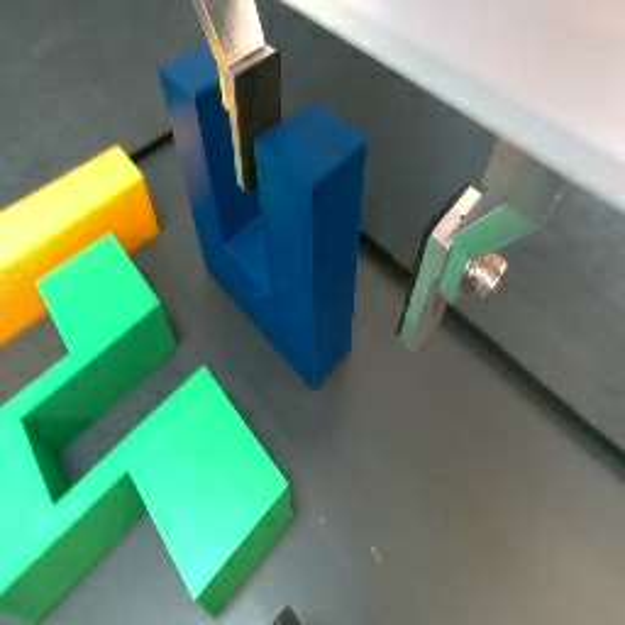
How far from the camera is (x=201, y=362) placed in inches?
8.57

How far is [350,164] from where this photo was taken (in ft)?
0.46

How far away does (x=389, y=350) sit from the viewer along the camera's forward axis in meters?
0.22

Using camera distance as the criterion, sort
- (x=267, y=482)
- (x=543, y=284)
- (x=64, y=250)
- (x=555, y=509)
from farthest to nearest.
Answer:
(x=64, y=250)
(x=543, y=284)
(x=555, y=509)
(x=267, y=482)

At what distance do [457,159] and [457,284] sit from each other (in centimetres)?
13.4

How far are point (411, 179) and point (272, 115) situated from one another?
11.0cm

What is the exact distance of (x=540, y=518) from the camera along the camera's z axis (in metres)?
0.17

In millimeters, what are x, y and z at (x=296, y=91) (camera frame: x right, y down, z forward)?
(-6, -127, 288)

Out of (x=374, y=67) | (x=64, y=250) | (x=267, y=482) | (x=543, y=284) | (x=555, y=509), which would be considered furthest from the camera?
(x=374, y=67)

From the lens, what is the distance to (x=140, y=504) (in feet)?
0.57

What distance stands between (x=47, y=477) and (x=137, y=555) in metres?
0.05

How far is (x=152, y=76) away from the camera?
1.037ft

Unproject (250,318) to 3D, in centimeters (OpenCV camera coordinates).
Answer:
(-3.3, 0.1, 23.0)

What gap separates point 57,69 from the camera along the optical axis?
0.28 metres

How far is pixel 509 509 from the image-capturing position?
173 millimetres

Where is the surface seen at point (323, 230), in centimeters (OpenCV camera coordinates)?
(0.7, -2.4, 14.5)

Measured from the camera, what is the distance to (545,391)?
0.660ft

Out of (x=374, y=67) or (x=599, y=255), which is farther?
(x=374, y=67)

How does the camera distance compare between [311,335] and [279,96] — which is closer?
[279,96]

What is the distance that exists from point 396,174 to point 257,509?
172 millimetres

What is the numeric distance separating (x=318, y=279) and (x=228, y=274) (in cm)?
8.4

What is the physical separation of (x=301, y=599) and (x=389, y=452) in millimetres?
65

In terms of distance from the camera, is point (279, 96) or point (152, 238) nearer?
point (279, 96)
